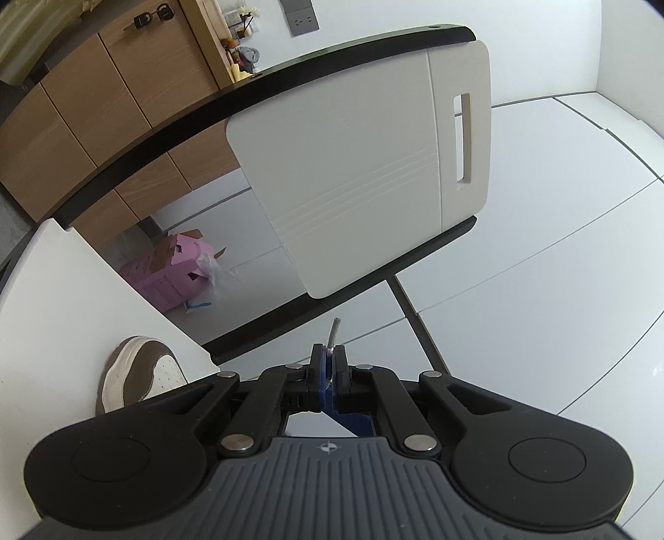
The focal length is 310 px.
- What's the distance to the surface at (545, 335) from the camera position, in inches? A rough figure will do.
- approximately 22 in
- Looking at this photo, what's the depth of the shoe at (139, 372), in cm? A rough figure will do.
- approximately 22 cm
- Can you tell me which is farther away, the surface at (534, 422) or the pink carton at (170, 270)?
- the pink carton at (170, 270)
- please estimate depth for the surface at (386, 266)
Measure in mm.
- approximately 478 mm
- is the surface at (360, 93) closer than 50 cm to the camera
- yep
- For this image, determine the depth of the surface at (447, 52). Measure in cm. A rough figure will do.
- approximately 27 cm
